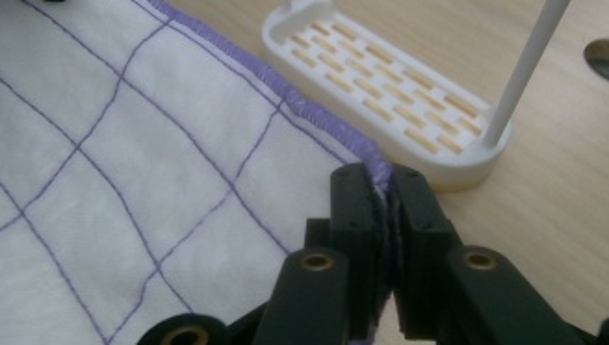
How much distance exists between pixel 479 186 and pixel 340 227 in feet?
0.529

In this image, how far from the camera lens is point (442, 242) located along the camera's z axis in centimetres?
7.4

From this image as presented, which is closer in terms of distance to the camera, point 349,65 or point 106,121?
point 106,121

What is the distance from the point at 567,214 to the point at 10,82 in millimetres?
306

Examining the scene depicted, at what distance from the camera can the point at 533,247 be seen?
0.628 ft

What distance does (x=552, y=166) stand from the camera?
0.708 feet

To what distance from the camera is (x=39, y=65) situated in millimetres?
228

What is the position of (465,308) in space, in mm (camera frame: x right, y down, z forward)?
(25, 21, 61)

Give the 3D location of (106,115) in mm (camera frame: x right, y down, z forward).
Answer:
(-98, -29, 209)

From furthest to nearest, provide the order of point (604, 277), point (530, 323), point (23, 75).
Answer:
point (23, 75) → point (604, 277) → point (530, 323)

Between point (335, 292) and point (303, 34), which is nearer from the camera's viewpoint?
point (335, 292)

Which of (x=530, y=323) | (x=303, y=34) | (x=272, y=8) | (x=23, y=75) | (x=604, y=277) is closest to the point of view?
(x=530, y=323)

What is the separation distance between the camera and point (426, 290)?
76 mm

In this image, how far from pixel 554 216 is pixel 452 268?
0.169 m

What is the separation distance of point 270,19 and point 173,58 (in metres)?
0.085

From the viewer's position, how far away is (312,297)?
0.203 feet

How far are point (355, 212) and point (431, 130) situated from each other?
5.99 inches

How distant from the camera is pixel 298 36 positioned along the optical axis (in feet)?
0.887

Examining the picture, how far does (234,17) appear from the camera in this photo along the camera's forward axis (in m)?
0.309

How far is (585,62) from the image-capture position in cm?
25.9

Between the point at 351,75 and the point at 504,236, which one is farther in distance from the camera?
the point at 351,75

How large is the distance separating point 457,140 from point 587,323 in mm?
106

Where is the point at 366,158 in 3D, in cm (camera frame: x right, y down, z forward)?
(2.0, -0.4, 12.7)
